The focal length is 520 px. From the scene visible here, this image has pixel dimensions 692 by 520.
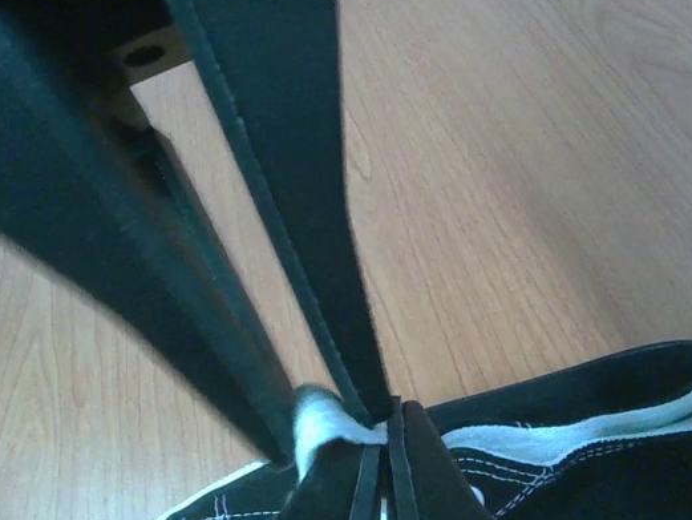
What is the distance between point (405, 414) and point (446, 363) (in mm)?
139

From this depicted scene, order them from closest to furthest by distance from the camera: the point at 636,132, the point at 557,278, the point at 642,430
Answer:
1. the point at 642,430
2. the point at 557,278
3. the point at 636,132

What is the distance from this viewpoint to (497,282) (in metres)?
0.231

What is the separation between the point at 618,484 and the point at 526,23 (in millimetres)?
285

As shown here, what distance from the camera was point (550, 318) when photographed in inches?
8.47

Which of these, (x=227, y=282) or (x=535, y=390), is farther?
(x=535, y=390)

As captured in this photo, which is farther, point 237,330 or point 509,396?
point 509,396

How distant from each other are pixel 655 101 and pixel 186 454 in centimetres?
28.6

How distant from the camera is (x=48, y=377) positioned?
273 mm

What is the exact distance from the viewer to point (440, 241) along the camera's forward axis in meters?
0.252

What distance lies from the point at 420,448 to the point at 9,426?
0.863ft

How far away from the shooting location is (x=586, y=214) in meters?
0.237

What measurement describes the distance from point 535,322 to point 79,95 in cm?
19.5

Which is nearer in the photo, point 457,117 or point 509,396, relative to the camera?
point 509,396

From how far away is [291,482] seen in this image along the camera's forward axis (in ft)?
0.595

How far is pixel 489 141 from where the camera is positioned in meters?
0.278

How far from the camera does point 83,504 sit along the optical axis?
230 millimetres

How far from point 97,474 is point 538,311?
20.4 centimetres

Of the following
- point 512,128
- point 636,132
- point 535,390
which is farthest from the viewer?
point 512,128

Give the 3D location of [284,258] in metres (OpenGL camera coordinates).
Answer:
(-0.008, 0.000, -0.068)

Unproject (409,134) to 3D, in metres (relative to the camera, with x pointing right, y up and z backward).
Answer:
(0.037, 0.072, -0.298)

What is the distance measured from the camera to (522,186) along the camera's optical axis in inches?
10.05

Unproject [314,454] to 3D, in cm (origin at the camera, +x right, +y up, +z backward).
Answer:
(-0.4, -2.6, -7.2)
